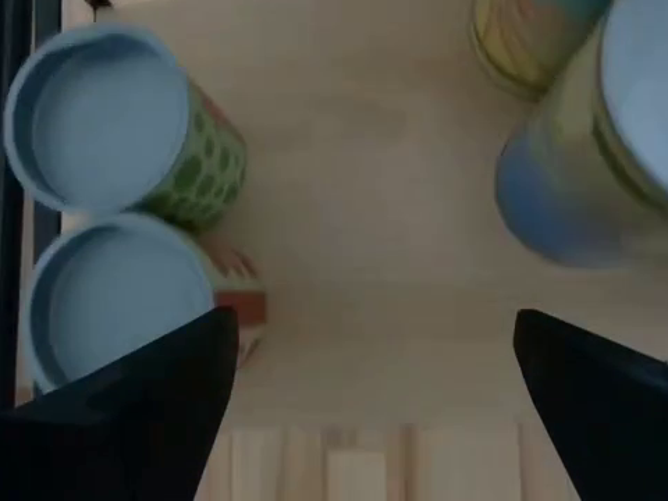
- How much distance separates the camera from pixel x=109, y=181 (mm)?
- The camera is 147 mm from pixel x=109, y=181.
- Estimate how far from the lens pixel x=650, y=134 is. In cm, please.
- 8.5 cm from the camera.
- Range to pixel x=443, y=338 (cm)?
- Depth: 18.0 cm.
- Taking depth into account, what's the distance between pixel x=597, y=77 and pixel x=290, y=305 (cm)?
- It's about 13.7 cm.
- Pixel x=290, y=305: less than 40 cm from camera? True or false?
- True
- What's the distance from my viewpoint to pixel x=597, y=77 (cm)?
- I'd say 9.0 cm.
